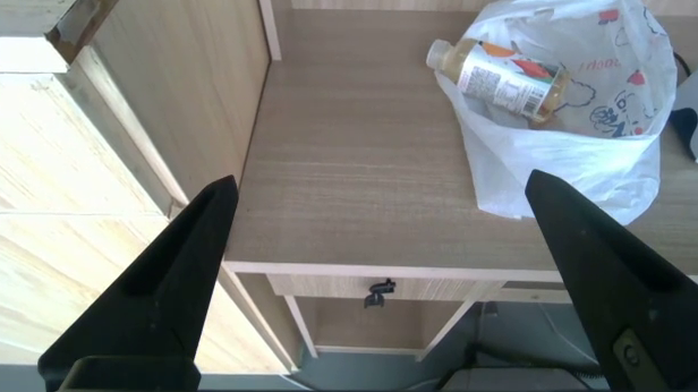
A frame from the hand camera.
Check whether the distance from the camera to the spot at (69, 42) is below 0.3 meters. -> Yes.
Find which of the spot at (277, 258) and the spot at (182, 148) lies farther from the camera. -> The spot at (277, 258).
Could you estimate how far the spot at (359, 67) is from the camera? -> 0.545 meters.
What is the distance between the camera and the spot at (233, 60)? -> 0.397 meters.
What's the range from the camera to the spot at (246, 117)? -> 0.445 meters.
If I'm looking through this camera, how far away is the spot at (567, 92)? -> 0.501 meters.
